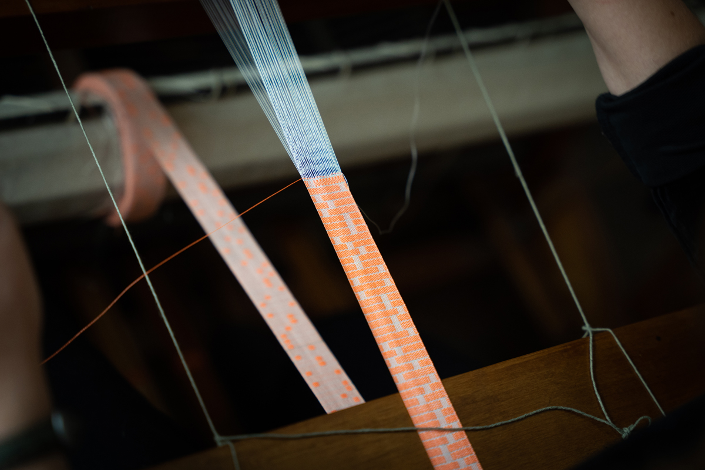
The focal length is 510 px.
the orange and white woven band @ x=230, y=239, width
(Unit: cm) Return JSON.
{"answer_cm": 2.5}

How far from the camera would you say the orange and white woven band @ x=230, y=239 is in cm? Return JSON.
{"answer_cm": 36.4}

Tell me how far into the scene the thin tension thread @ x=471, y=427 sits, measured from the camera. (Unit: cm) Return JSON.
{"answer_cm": 27.5}

